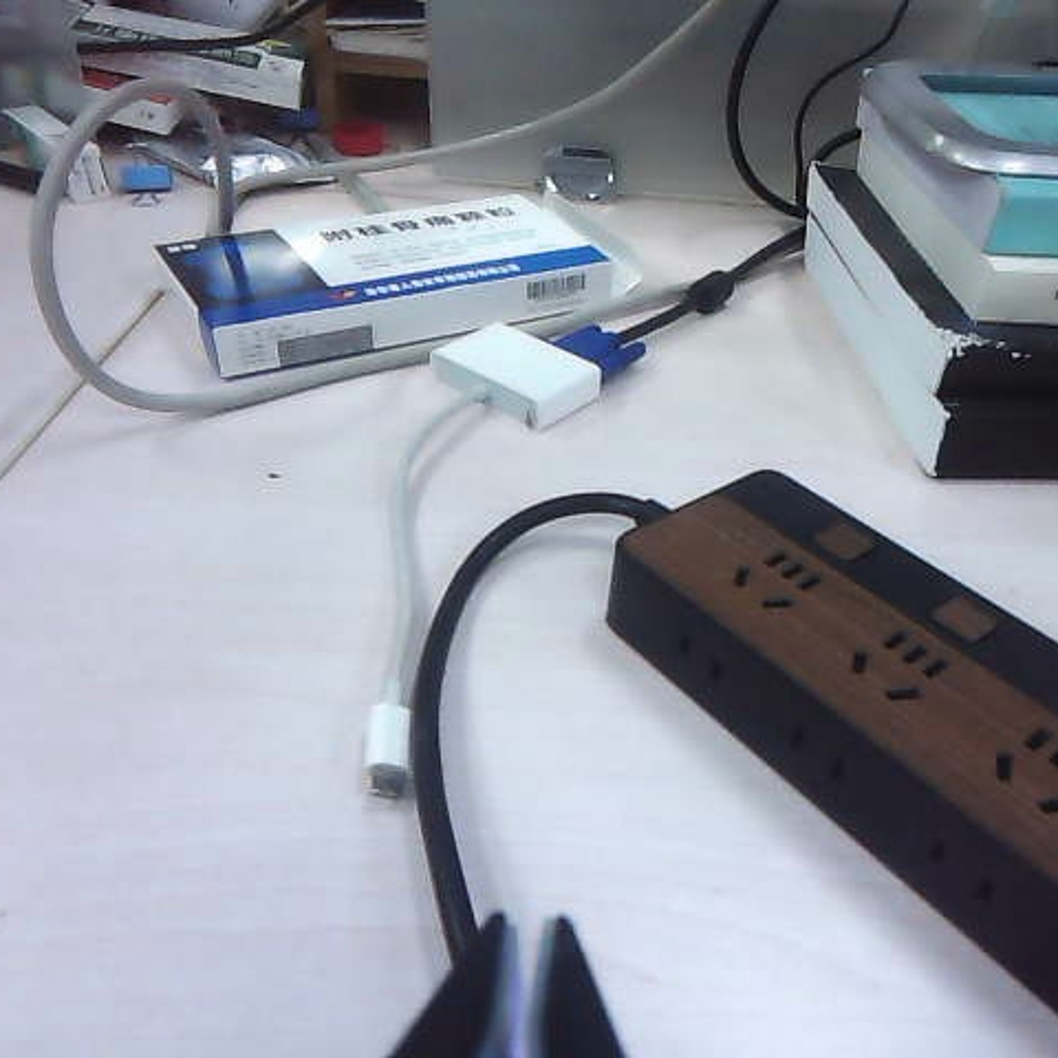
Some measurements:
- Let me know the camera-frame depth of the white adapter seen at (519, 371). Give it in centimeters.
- The camera is 40.5 cm from the white adapter seen at (519, 371).
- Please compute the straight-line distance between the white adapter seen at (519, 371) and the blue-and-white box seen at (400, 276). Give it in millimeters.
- I get 89 mm.
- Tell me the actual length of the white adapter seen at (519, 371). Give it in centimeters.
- Roughly 6.3 cm.
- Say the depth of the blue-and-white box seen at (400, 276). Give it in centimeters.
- Approximately 45.1 cm.
